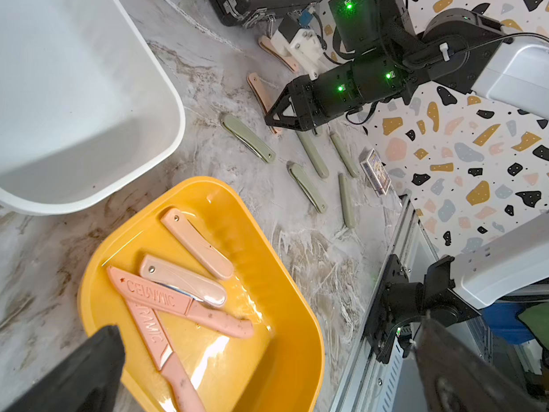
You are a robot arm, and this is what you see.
1. Aligning with the white tub at pixel (144,76). Lateral correction? Vertical correction?
0.120 m left and 0.033 m up in the gripper's frame.
2. In the gripper's camera frame: up or down to point at the base rail at pixel (355,371)?
Down, in the image.
3. Is the yellow tray at pixel (303,320) rightward of where the gripper currently is? (yes/no)
yes
